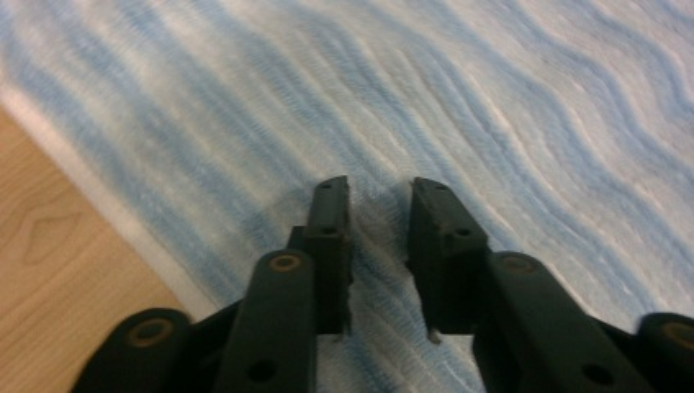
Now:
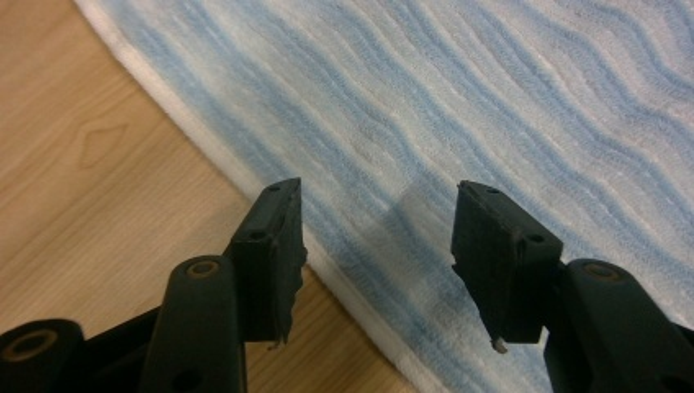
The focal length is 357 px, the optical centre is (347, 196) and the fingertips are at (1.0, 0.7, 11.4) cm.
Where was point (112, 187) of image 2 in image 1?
[61, 286]
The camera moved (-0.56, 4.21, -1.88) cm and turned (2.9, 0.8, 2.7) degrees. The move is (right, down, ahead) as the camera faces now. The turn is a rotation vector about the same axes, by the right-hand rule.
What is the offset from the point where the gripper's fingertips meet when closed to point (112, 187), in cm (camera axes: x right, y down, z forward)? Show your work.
Match in image 1: (61, 286)
Lens distortion: small
With the camera's turn undone = (61, 286) rotated by (-2.9, -0.8, -2.7) degrees = (53, 321)
Disparity in y = 321 - 187 = 134 px
Pixels from centre = 321 - 196 = 125 px
Depth = (focal length · move down - pixels from centre · move ahead) / disparity = (357 · 4.21 - 125 · (-1.88)) / 134 = (1502.97 - (-235)) / 134 = 1737.97 / 134 = 13.0 cm
Right of the camera = (x - centre x) · depth / focal length = (112 - 347) · 13.0 / 357 = -8.6 cm
Down from the camera = (y - centre y) · depth / focal length = (187 - 196) · 13.0 / 357 = -0.3 cm
Offset = (right, down, depth) - fingertips = (-8.6, -0.3, 13.0) - (1.0, 0.7, 11.4) = (-9.6, -1.0, 1.6) cm
Would the fingertips close on that exact spot? no
